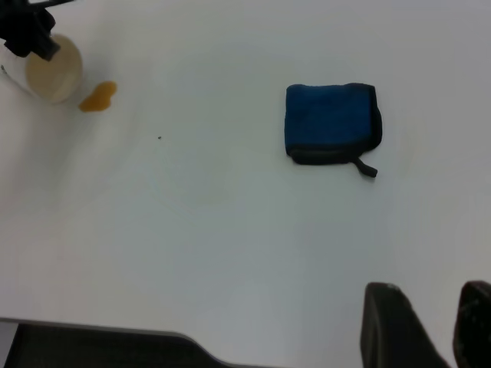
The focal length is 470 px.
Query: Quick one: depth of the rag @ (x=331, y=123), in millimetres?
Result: 575
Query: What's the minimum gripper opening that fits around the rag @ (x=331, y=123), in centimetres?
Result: 11.7
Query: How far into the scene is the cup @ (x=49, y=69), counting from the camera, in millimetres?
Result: 596
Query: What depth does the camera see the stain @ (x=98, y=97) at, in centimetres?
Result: 63.7
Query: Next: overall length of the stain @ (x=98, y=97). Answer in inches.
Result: 2.3
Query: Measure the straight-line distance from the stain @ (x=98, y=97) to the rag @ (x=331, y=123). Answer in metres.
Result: 0.314
